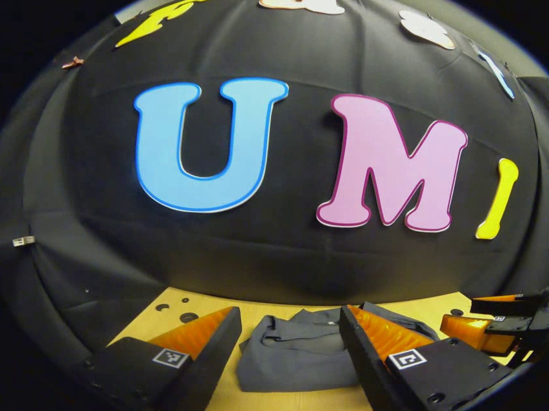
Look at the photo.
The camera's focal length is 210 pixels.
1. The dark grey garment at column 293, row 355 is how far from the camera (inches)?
13 inches
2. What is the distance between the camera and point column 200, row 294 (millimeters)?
556 millimeters
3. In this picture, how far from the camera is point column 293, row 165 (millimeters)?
383 millimeters
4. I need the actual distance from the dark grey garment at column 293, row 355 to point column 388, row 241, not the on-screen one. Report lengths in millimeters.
371 millimeters
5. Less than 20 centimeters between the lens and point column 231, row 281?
nope
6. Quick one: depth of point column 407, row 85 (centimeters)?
32 centimeters
